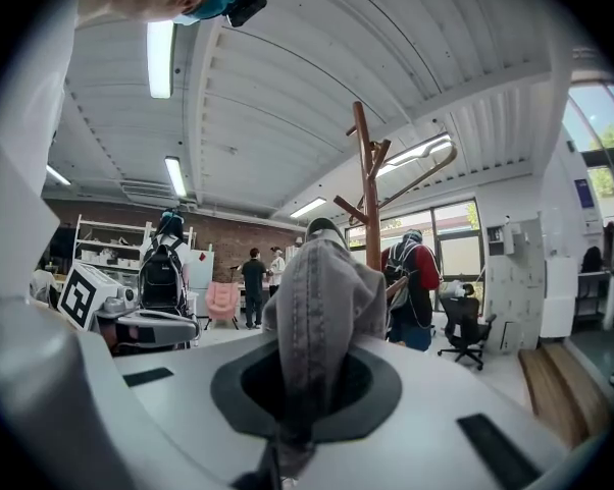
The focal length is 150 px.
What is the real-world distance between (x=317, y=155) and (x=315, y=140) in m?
0.311

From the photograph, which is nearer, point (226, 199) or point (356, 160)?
point (356, 160)

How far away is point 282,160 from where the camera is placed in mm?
2319

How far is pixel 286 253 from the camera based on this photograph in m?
4.853

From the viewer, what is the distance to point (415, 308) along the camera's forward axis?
0.974 metres

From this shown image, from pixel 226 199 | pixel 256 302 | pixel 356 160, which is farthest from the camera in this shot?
pixel 226 199

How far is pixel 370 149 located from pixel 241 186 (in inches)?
132.38

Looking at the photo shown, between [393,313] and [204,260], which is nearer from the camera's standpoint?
[393,313]

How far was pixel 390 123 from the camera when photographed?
1398 mm

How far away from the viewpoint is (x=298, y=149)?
2.072 metres

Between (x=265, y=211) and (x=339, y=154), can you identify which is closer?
(x=339, y=154)

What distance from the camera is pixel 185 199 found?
311.8 cm

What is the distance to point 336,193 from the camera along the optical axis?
11.035ft

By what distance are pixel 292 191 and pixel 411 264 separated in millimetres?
2890

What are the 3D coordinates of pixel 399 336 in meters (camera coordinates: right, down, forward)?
(0.750, 0.744, 1.024)

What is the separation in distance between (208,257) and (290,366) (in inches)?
153.30

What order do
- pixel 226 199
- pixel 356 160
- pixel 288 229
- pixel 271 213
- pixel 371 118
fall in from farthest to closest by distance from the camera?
pixel 288 229 > pixel 271 213 > pixel 226 199 > pixel 356 160 > pixel 371 118

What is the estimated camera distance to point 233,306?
2.811 m

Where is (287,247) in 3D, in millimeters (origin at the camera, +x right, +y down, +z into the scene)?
(-655, 66, 5039)

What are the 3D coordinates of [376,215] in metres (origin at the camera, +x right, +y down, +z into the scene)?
(0.160, -0.068, 0.332)

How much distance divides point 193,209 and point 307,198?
9.730 ft

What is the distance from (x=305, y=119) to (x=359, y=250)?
11.918 ft

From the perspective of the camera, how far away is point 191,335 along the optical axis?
16.5 cm
